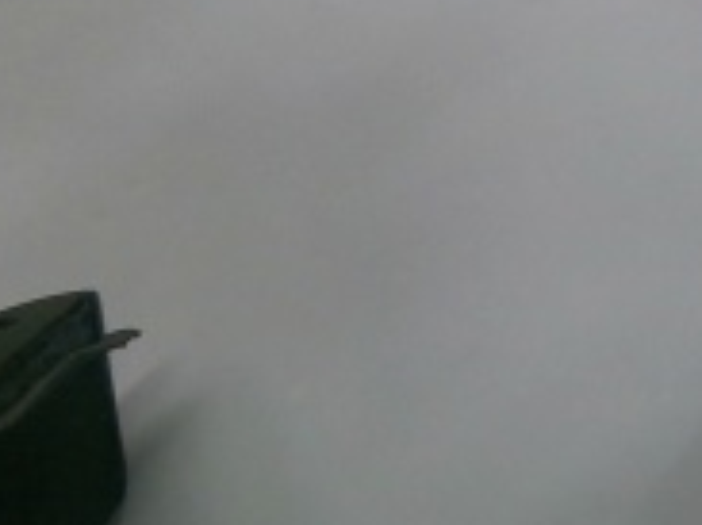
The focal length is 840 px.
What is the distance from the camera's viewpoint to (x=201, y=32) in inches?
5.08

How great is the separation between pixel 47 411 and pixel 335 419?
0.03 m

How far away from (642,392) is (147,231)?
0.220ft

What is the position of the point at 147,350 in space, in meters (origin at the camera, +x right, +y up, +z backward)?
(-0.025, -0.011, -0.106)

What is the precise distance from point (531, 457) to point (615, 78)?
0.06 meters

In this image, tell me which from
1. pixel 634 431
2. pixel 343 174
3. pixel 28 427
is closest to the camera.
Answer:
pixel 28 427

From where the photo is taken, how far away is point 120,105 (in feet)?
0.41

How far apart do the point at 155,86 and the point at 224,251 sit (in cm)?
2.9

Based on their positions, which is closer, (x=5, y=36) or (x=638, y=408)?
(x=638, y=408)

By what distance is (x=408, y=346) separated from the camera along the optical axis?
0.10 meters

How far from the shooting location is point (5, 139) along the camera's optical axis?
12.3 centimetres

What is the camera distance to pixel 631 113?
0.12 metres

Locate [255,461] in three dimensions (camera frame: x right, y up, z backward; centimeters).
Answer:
(-1.1, -2.4, -9.8)

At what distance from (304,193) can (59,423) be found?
48 mm

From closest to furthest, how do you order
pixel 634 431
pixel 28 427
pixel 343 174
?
pixel 28 427
pixel 634 431
pixel 343 174

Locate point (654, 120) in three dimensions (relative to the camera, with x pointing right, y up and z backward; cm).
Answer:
(4.3, 2.0, -11.6)

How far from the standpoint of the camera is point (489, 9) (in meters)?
0.13

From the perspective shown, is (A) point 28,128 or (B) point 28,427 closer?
(B) point 28,427

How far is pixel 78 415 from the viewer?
0.08m

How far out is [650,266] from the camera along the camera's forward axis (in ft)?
0.35

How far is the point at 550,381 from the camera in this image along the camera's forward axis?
0.326ft

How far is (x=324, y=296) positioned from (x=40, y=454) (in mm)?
41
